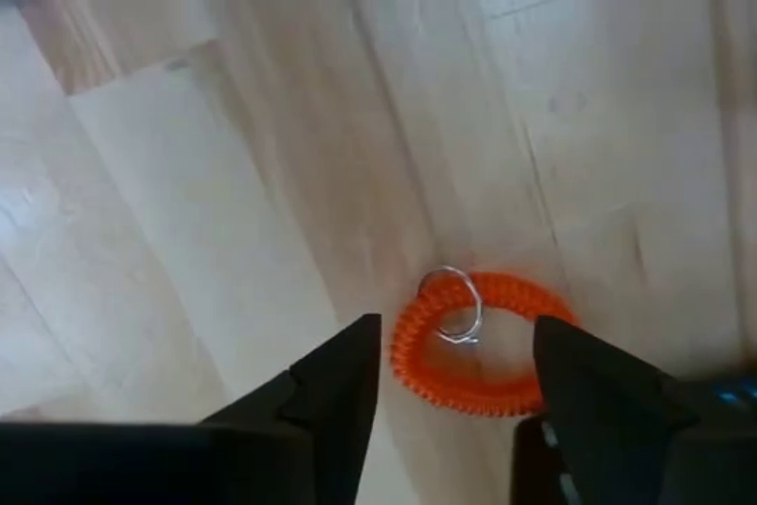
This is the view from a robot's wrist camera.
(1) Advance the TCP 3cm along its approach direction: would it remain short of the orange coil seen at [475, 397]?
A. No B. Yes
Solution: A
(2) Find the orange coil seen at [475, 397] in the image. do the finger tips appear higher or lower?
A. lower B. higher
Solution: B
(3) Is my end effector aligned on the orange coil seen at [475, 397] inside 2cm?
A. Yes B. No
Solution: B
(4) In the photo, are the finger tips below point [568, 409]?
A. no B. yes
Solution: A
